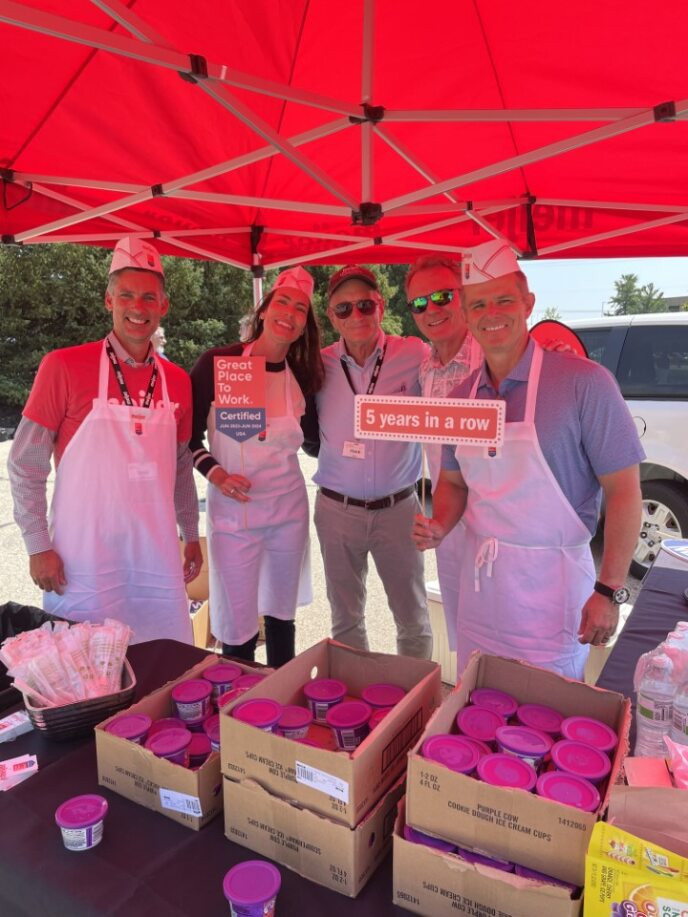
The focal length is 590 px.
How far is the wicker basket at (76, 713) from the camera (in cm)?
126.6
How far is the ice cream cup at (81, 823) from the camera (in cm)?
98.2
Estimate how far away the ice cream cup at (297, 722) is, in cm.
104.8
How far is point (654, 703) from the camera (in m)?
1.26
